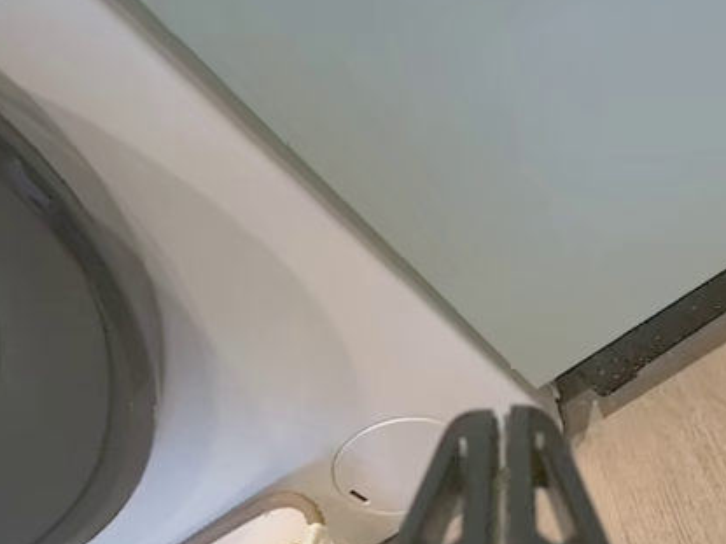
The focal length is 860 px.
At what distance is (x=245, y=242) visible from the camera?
52.3 cm

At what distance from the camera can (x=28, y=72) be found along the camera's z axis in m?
0.455

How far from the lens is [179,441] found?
62.1cm

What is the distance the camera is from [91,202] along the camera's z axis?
501 millimetres

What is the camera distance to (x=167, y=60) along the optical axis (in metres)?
0.456

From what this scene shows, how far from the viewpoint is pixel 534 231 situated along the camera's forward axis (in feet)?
1.736

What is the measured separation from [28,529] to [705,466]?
471 mm

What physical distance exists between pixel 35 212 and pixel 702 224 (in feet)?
1.274

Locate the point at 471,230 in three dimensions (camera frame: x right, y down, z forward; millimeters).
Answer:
(67, -25, 525)

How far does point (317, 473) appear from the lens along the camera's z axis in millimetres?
649

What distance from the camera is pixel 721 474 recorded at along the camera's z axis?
1.816ft

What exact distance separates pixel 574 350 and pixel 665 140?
0.167 meters

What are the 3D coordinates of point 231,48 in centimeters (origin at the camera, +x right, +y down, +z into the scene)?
(-6.4, -11.2, 45.4)

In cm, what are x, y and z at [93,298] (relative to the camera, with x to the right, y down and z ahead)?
(-14.3, 1.6, 49.3)

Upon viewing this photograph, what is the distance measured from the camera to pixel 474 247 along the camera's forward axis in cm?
53.3

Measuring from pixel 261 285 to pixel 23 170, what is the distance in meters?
0.149
